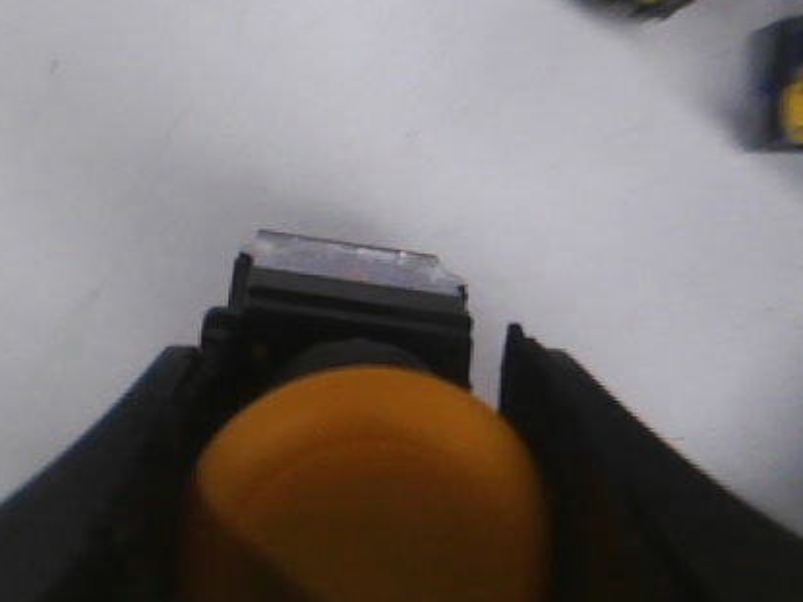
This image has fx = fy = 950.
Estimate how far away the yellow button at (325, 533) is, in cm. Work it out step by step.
Real size ≈ 3.7 cm
Endpoints: (180, 533), (548, 533)
Size in the image = 548 − 180 = 368 px
Depth = focal length × real size ÷ size in the image = 950 × 3.7 ÷ 368 = 9.6 cm
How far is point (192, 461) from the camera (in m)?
0.107
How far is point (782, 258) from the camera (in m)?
0.227
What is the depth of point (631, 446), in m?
0.096
